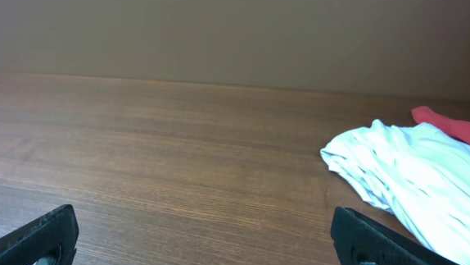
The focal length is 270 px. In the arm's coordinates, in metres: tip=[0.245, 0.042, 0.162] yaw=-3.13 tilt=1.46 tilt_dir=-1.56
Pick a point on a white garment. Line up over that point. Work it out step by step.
White garment: pixel (406, 166)
Spot straight below the gripper: below the picture
Offset right in the picture ~ 0.266 m
Offset up in the picture ~ 0.215 m
Picture right, in the arm's axes = (cos(yaw), sin(yaw)) = (cos(-3.13), sin(-3.13)) = (-1.000, -0.012)
Picture up, in the arm's axes = (-sin(yaw), cos(yaw)) = (0.012, -1.000)
Move = offset right * picture right + offset up * picture up = 0.266 * (-1.000, -0.012) + 0.215 * (0.012, -1.000) = (-0.263, -0.218) m
Target = tip + move = (0.245, 0.042) + (-0.263, -0.218) = (-0.018, -0.176) m
Length of the move = sqrt((-0.263)**2 + (-0.218)**2) = 0.342 m
Lined up before moving (within 0.02 m)? 0.342 >= 0.02, so no
